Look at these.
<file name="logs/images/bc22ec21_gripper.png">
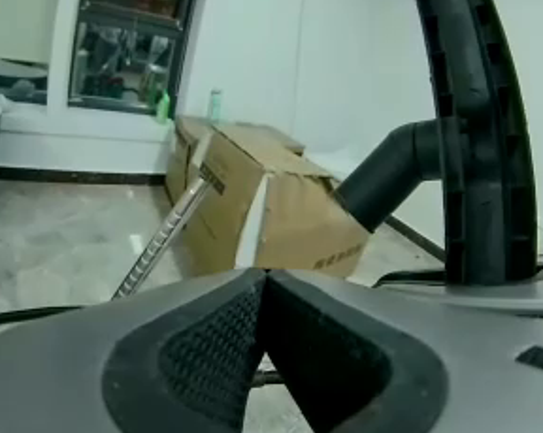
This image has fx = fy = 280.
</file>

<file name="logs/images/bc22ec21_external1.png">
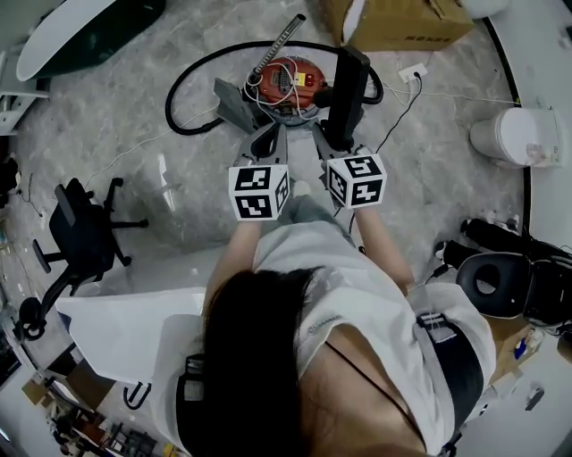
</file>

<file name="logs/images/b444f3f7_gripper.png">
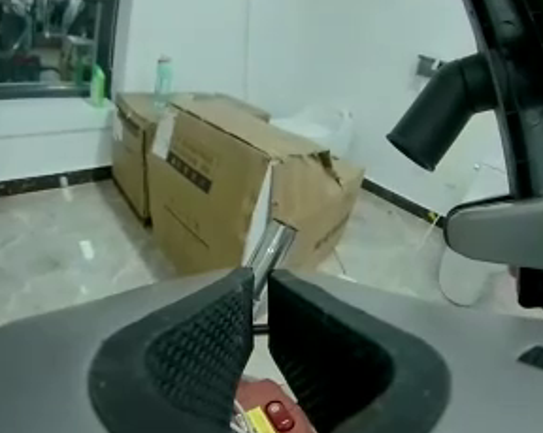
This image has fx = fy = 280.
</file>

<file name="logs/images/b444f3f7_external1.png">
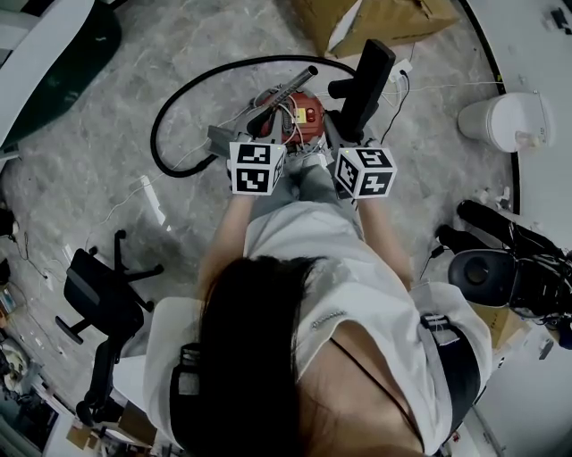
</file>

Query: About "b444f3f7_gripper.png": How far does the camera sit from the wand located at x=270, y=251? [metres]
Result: approx. 0.27 m
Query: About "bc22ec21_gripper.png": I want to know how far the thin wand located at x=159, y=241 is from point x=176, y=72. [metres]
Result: approx. 1.75 m
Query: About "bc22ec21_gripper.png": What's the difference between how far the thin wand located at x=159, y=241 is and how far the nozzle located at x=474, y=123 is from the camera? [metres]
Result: approx. 0.35 m
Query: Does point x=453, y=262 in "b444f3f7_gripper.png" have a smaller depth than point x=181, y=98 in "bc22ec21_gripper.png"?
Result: yes
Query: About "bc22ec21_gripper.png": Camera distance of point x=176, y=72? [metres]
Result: approx. 1.79 m
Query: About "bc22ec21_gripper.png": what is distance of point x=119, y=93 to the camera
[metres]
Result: approx. 1.72 m
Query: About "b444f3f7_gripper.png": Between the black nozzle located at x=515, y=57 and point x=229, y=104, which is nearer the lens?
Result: the black nozzle located at x=515, y=57
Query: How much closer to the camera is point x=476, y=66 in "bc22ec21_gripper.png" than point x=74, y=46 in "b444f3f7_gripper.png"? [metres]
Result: 1.09 m
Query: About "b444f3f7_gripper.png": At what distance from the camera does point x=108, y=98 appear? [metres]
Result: approx. 1.43 m
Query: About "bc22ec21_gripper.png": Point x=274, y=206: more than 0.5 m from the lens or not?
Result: yes
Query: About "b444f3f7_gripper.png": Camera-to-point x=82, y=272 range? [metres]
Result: approx. 1.03 m
